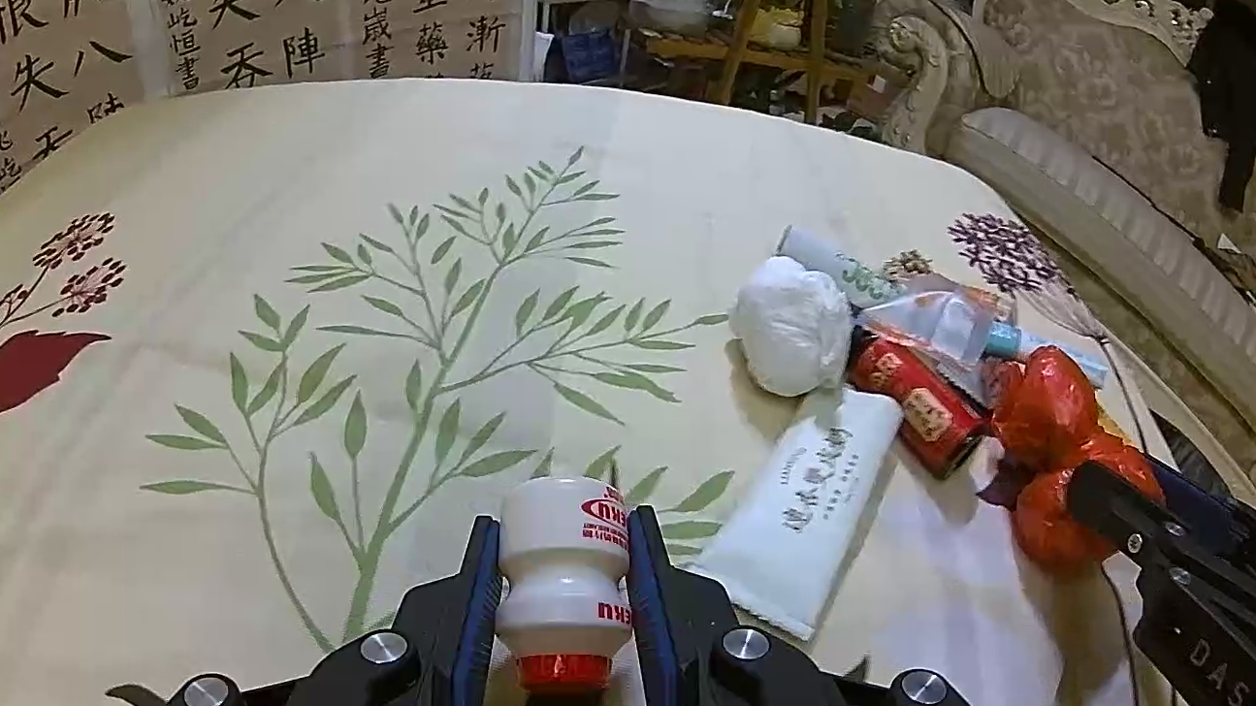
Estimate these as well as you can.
**Depth estimate for the red can @ (940, 429), please.
A: 8.9 cm B: 16.7 cm**
B

**will need to grip the small white bottle @ (563, 617), how wide is it**
2.0 cm

**I'm wondering how far the small white bottle @ (563, 617) is from the red can @ (940, 429).
A: 14.4 cm B: 7.7 cm**
A

**distance camera the small white bottle @ (563, 617)
A: 47.1 cm B: 10.0 cm C: 16.8 cm D: 28.1 cm**
B

